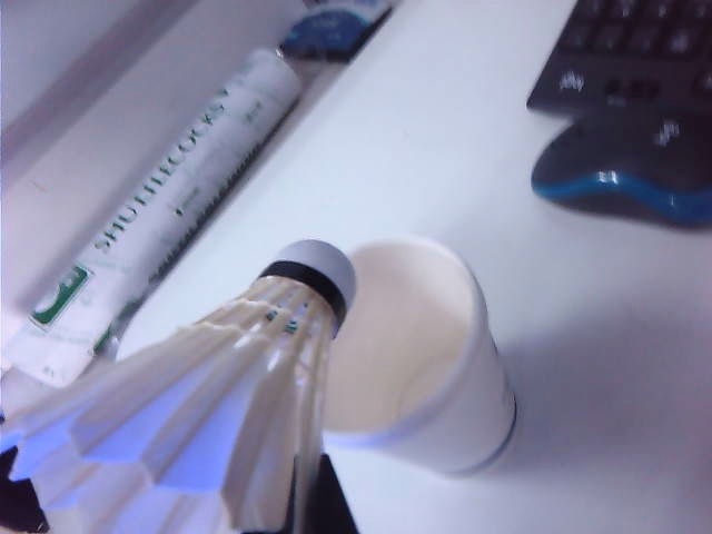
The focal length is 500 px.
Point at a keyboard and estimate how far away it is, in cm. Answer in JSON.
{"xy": [624, 55], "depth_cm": 27.2}
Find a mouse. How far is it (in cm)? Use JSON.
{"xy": [641, 166], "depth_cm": 22.3}
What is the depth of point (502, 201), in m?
0.291
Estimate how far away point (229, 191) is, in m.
0.537
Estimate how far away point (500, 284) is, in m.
0.261
